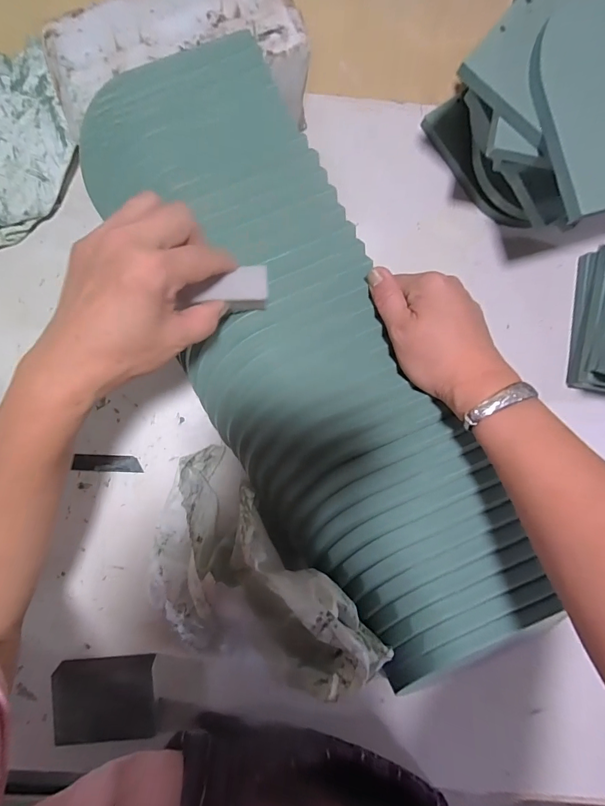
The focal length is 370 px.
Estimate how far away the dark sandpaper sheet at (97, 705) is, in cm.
38.5
